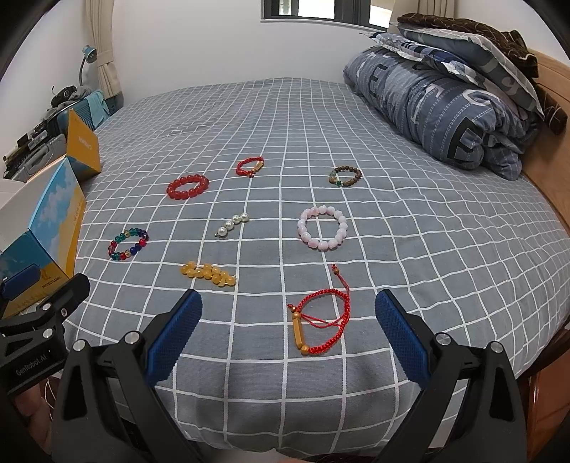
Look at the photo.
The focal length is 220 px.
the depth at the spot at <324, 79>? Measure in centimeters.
101.0cm
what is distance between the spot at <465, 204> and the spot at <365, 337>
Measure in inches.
13.1in
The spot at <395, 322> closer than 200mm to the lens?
Yes
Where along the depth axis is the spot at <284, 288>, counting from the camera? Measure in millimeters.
221mm
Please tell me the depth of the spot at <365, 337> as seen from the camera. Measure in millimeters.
174mm
